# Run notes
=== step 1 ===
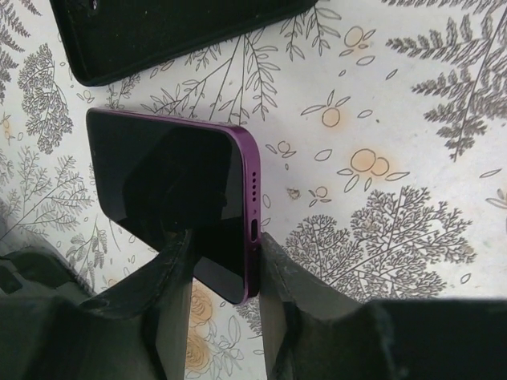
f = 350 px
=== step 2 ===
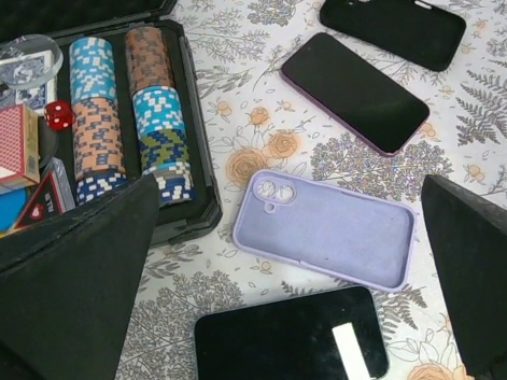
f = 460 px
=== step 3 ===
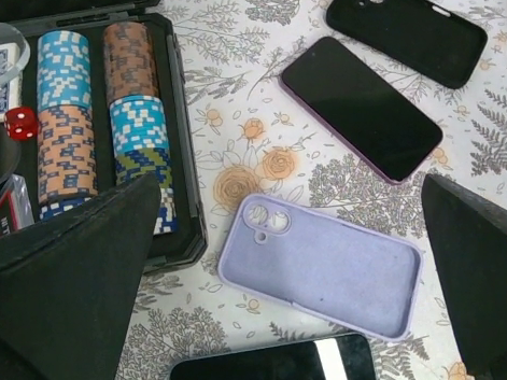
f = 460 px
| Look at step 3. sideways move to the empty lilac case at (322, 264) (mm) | right by 27 |
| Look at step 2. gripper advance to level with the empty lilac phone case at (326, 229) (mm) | 110 |
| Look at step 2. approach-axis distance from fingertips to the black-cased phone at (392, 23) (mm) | 333 |
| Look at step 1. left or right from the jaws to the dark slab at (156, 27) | left |
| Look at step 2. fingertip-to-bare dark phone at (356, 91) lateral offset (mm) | right by 67 |
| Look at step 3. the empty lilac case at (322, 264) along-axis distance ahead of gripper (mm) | 69 |
